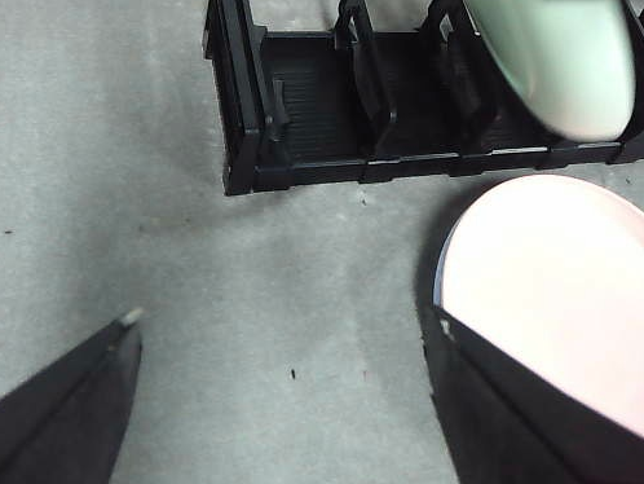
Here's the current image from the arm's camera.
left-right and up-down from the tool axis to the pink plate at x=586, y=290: right 0.201 m, down 0.133 m
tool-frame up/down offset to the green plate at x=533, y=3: up 0.058 m
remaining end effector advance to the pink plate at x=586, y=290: 0.241 m
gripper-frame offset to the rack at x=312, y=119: right 0.018 m, down 0.028 m, forward 0.291 m
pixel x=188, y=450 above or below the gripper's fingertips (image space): below
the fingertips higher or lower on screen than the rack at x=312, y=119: lower
